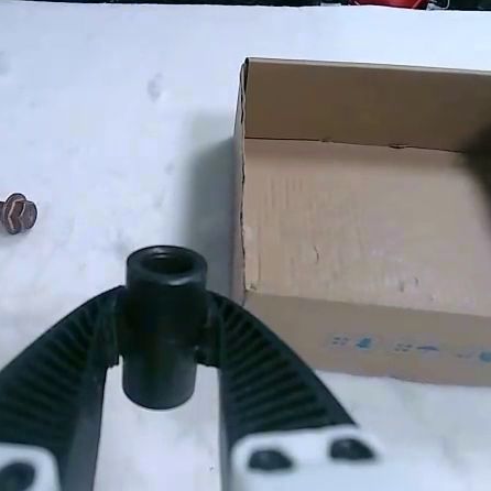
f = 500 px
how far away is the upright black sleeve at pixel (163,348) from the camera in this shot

11.9 centimeters

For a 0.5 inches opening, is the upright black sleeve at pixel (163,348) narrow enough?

no

